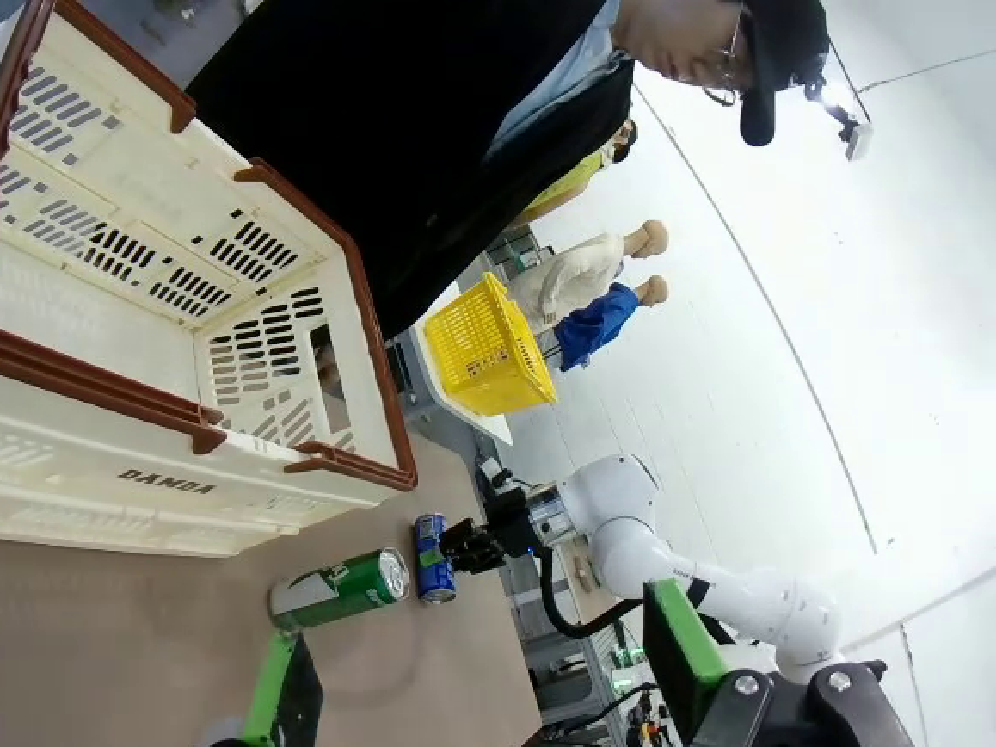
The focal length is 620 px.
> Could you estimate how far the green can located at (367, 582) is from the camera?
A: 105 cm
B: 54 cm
B
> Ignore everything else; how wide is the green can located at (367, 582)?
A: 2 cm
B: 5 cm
B
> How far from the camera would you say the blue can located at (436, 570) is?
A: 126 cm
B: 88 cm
B
